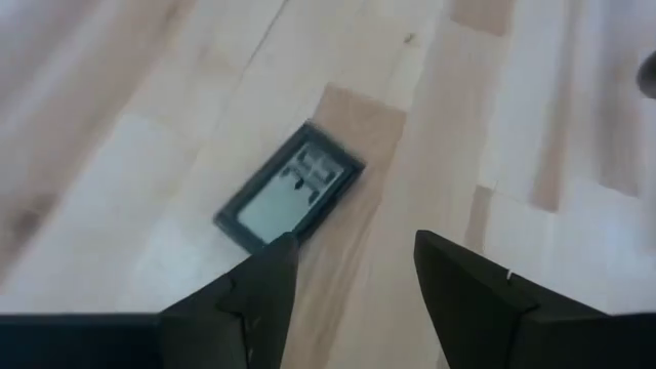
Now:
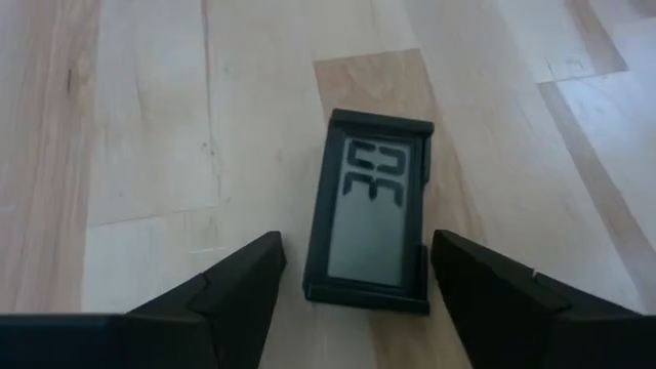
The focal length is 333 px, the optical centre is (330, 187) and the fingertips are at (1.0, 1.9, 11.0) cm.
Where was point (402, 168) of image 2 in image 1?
[328, 181]
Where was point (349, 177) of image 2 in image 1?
[290, 168]
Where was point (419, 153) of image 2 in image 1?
[344, 177]
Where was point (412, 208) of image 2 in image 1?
[314, 210]
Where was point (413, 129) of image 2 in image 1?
[347, 162]
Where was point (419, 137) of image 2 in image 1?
[351, 168]
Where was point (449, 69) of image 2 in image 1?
[419, 139]
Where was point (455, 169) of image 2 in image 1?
[372, 208]
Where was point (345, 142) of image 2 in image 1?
[304, 144]
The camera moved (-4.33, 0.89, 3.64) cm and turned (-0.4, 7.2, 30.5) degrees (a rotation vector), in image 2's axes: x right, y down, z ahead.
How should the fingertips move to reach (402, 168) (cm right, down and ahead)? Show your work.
In image 1: (328, 181)
Lens distortion: small
Without the rotation = (328, 181) rotated by (0.4, -7.2, -30.5) degrees = (284, 192)
Parallax in x = 284 - 402 = -118 px
Pixels from centre = 284 - 330 = -46 px
Depth = (focal length * move right - pixels from centre * move ahead) / parallax = (333 * (-4.33) - (-46) * 3.64) / (-118) = (-1441.89 - (-167.44)) / (-118) = -1274.45 / (-118) = 10.8 cm
Right of the camera = (x - centre x) * depth / focal length = (402 - 330) * 10.8 / 333 = 2.3 cm
Down from the camera = (y - centre y) * depth / focal length = (168 - 187) * 10.8 / 333 = -0.6 cm
Offset = (right, down, depth) - fingertips = (2.3, -0.6, 10.8) - (1.0, 1.9, 11.0) = (1.3, -2.5, -0.2) cm
Between the fingers? no
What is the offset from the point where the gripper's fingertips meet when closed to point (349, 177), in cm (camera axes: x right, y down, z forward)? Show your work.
In image 1: (290, 168)
Lens distortion: small
Without the rotation = (290, 168) rotated by (0.4, -7.2, -30.5) degrees = (244, 200)
Parallax in x = 244 - 349 = -105 px
Pixels from centre = 244 - 330 = -86 px
Depth = (focal length * move right - pixels from centre * move ahead) / parallax = (333 * (-4.33) - (-86) * 3.64) / (-105) = (-1441.89 - (-313.04)) / (-105) = -1128.85 / (-105) = 10.8 cm
Right of the camera = (x - centre x) * depth / focal length = (349 - 330) * 10.8 / 333 = 0.6 cm
Down from the camera = (y - centre y) * depth / focal length = (177 - 187) * 10.8 / 333 = -0.3 cm
Offset = (right, down, depth) - fingertips = (0.6, -0.3, 10.8) - (1.0, 1.9, 11.0) = (-0.4, -2.2, -0.2) cm
Between the fingers? no
